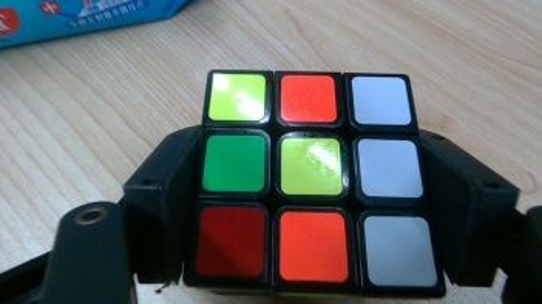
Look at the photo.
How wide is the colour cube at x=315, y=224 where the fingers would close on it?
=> 5.2 cm.
